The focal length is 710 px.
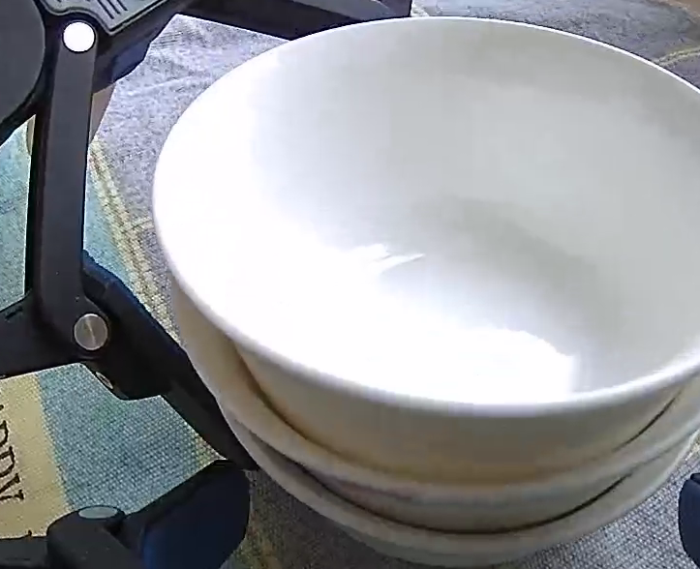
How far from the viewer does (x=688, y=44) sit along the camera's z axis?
11.52 inches

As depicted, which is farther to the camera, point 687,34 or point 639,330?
point 687,34

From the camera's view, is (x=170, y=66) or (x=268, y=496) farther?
(x=170, y=66)

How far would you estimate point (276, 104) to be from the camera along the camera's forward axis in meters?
0.12

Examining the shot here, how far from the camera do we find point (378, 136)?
0.440 ft

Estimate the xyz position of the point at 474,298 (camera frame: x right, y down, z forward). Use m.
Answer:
(0.023, 0.003, 0.135)

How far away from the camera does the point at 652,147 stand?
12.6cm

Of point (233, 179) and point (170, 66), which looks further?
point (170, 66)

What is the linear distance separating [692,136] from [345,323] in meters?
0.07

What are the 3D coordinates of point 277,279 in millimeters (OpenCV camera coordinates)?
(-12, -1, 121)

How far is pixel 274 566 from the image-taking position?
15.9 centimetres

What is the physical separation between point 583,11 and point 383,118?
0.24 m

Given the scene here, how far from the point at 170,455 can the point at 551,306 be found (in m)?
0.10

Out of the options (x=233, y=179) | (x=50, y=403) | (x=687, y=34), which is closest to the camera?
(x=233, y=179)

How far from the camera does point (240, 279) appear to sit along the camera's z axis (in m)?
0.11

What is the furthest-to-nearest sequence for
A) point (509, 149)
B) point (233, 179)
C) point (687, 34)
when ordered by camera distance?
1. point (687, 34)
2. point (509, 149)
3. point (233, 179)

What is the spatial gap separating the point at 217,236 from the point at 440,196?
0.05 metres

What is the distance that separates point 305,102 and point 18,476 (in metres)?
0.13

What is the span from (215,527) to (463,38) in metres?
0.10

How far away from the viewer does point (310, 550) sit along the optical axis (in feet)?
0.53

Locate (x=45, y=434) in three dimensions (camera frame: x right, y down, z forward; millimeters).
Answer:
(-85, 40, 184)

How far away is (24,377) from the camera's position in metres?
0.20

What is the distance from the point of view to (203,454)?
180 mm
